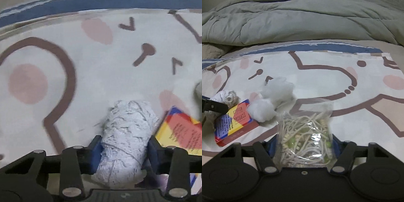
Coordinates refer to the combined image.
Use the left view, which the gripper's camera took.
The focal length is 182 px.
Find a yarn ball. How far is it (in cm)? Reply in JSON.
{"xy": [125, 139], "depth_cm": 13.4}
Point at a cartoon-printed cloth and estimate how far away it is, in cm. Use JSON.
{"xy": [101, 66], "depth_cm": 19.4}
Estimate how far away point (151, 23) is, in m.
0.231
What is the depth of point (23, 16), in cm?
22.7
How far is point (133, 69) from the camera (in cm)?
20.4
